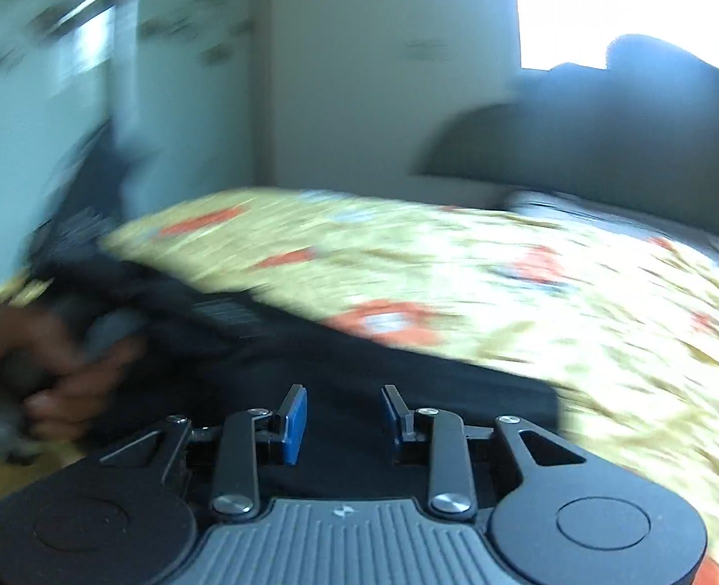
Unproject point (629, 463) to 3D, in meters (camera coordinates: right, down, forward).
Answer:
(0.186, 0.114, 0.184)

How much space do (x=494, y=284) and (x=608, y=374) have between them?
0.196 metres

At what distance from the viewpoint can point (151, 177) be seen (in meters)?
1.128

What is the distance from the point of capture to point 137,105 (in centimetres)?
98.6

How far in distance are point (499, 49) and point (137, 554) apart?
62.59 inches

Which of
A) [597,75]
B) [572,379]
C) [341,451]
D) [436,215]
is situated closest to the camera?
[341,451]

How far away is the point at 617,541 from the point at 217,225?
741mm

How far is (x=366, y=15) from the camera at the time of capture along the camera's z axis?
1232 millimetres

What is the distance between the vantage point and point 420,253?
0.546m

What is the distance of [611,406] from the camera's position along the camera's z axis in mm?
242

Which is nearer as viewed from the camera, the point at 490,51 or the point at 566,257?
the point at 566,257

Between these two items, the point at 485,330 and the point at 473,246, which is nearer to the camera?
the point at 485,330

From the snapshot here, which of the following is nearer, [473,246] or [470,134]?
[473,246]

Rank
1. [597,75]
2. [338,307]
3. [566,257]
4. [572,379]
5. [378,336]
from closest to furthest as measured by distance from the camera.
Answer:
[572,379], [378,336], [338,307], [566,257], [597,75]

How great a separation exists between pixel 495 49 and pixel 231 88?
1131 mm

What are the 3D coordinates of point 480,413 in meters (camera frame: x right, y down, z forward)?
(0.077, 0.075, 0.218)

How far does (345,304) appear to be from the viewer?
40.1 centimetres

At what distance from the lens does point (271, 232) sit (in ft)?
2.081

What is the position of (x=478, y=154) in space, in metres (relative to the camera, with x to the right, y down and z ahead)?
(0.456, -0.526, 1.309)

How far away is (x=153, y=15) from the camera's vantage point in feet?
2.951

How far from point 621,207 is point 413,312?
1.306 m

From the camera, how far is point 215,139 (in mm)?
1410

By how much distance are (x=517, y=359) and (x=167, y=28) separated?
1504mm
